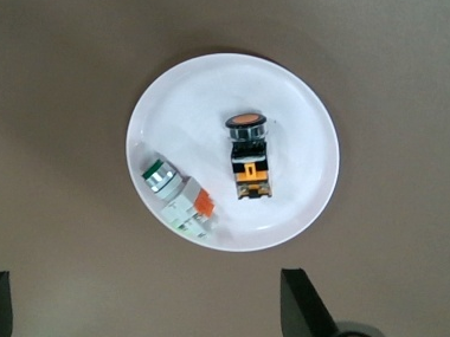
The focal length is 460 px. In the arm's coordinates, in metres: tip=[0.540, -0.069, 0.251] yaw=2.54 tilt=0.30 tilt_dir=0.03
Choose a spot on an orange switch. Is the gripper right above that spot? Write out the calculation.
Orange switch: at (246, 153)
Going straight down, the gripper lands at: (230, 99)
Offset right in the image ≈ 0.018 m
Offset up in the image ≈ -0.036 m
Image right, in the arm's axes = (cos(yaw), sin(yaw)) = (cos(2.54), sin(2.54)) = (-0.824, 0.566)
Image up, in the arm's axes = (-sin(yaw), cos(yaw)) = (-0.566, -0.824)
Move = offset right · image right + offset up · image up = 0.018 · (-0.824, 0.566) + (-0.036) · (-0.566, -0.824) = (0.006, 0.040) m
New position = tip + move = (0.540, -0.069) + (0.006, 0.040) = (0.546, -0.029) m
Distance to move = √(0.006² + 0.040²) = 0.040 m
Lined up (within 0.02 m)? 0.040 ≥ 0.02, so no
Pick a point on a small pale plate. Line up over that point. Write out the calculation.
Small pale plate: at (306, 136)
Going straight down, the gripper lands at: (230, 99)
Offset right in the image ≈ 0.065 m
Offset up in the image ≈ -0.027 m
Image right, in the arm's axes = (cos(yaw), sin(yaw)) = (cos(2.54), sin(2.54)) = (-0.824, 0.566)
Image up, in the arm's axes = (-sin(yaw), cos(yaw)) = (-0.566, -0.824)
Move = offset right · image right + offset up · image up = 0.065 · (-0.824, 0.566) + (-0.027) · (-0.566, -0.824) = (-0.038, 0.059) m
New position = tip + move = (0.540, -0.069) + (-0.038, 0.059) = (0.502, -0.010) m
Distance to move = √((-0.038)² + 0.059²) = 0.070 m
Lined up to begin with (within 0.02 m)? 0.070 ≥ 0.02, so no
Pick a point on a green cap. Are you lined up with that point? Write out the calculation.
Green cap: at (174, 195)
Going straight down, the gripper lands at: (230, 99)
Offset right in the image ≈ -0.045 m
Offset up in the image ≈ -0.086 m
Image right, in the arm's axes = (cos(yaw), sin(yaw)) = (cos(2.54), sin(2.54)) = (-0.824, 0.566)
Image up, in the arm's axes = (-sin(yaw), cos(yaw)) = (-0.566, -0.824)
Move = offset right · image right + offset up · image up = -0.045 · (-0.824, 0.566) + (-0.086) · (-0.566, -0.824) = (0.086, 0.045) m
New position = tip + move = (0.540, -0.069) + (0.086, 0.045) = (0.626, -0.024) m
Distance to move = √(0.086² + 0.045²) = 0.097 m
Lined up (within 0.02 m)? 0.097 ≥ 0.02, so no
